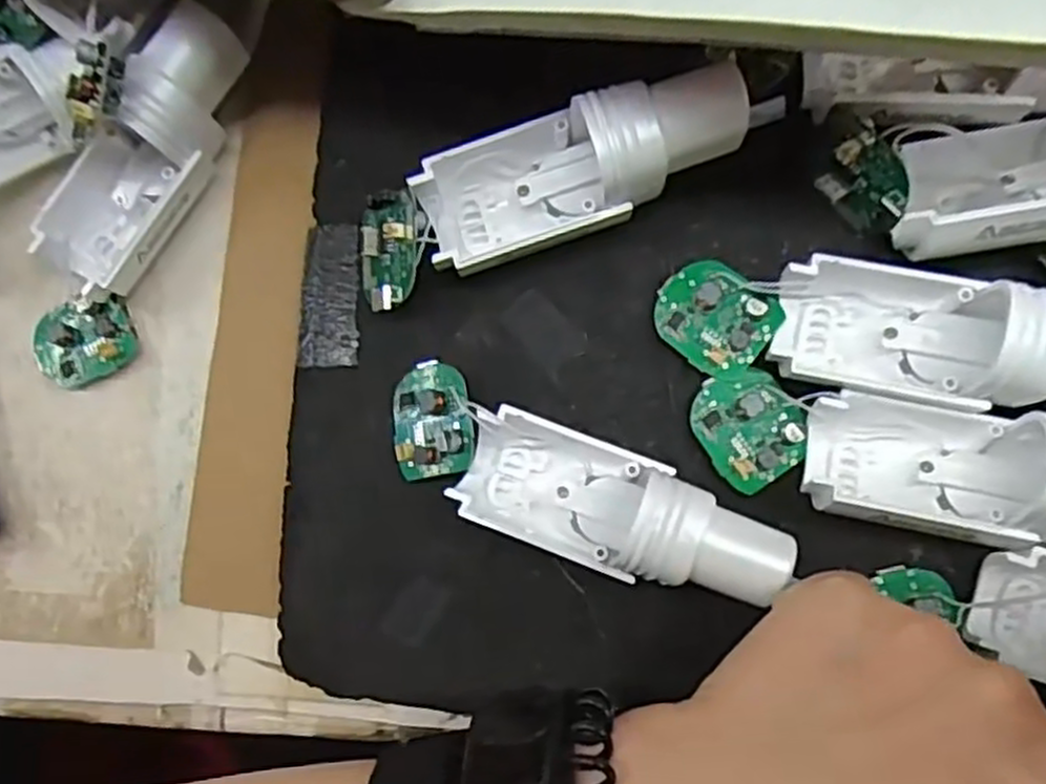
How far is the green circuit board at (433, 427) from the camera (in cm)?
25.1
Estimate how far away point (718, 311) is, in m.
0.240
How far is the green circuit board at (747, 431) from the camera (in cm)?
24.4
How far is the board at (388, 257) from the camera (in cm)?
25.4
